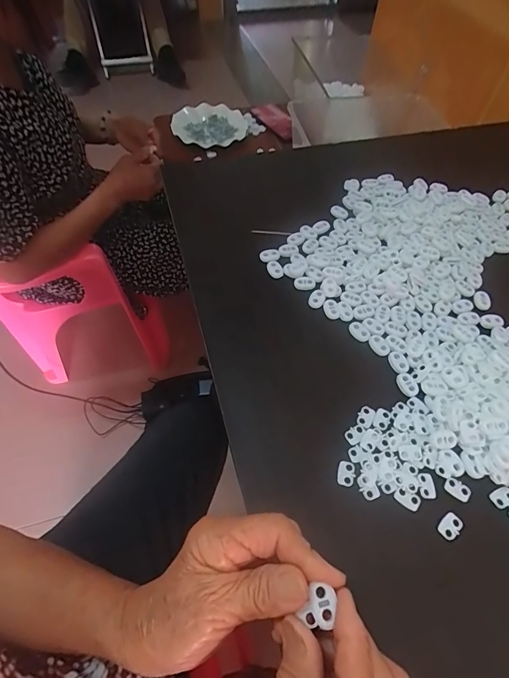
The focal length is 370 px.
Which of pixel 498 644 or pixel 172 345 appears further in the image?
pixel 172 345

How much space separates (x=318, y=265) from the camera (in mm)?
404

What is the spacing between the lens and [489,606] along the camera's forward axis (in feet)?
0.829

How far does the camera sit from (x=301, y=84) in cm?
103.7

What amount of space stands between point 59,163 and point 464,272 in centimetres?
72.3

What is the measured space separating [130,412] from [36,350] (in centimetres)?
32.6

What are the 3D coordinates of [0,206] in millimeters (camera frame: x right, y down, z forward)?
(-417, -218, 611)

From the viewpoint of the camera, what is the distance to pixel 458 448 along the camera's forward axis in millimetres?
305

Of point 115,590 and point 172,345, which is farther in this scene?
point 172,345

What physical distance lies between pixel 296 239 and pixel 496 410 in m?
0.259

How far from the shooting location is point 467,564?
0.868 ft

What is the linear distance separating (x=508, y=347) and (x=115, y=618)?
38.2 cm

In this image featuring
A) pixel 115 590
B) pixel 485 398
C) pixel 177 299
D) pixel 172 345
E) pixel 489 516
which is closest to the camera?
pixel 115 590

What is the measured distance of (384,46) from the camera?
968mm

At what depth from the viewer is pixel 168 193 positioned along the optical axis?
0.576m

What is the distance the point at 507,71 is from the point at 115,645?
3.099 feet

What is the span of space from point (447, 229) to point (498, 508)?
307 mm

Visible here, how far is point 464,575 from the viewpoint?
0.861 ft

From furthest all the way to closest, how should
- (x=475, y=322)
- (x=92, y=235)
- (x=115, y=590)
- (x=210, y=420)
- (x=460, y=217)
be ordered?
(x=92, y=235) → (x=210, y=420) → (x=460, y=217) → (x=475, y=322) → (x=115, y=590)

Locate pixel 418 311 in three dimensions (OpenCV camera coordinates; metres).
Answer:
(0.167, -0.028, 0.379)

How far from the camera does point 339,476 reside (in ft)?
0.961

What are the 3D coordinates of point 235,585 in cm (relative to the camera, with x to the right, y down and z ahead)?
(-1.0, 13.4, 20.2)

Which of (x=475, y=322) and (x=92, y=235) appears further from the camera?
(x=92, y=235)
